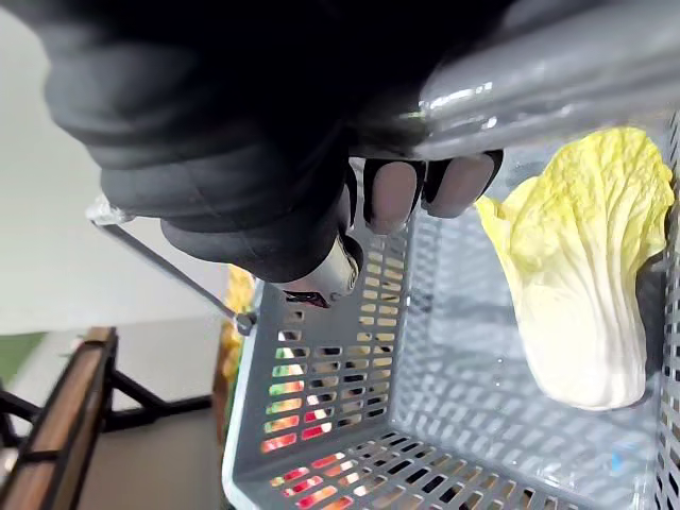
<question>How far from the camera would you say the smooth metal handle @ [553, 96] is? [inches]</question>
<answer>2.1</answer>
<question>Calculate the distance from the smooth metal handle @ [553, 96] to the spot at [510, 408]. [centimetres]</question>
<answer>26.8</answer>
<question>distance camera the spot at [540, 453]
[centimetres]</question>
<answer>23.8</answer>
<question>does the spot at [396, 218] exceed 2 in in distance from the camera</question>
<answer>Yes</answer>
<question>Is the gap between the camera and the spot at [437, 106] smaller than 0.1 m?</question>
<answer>Yes</answer>
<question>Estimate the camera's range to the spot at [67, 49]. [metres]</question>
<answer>0.038</answer>
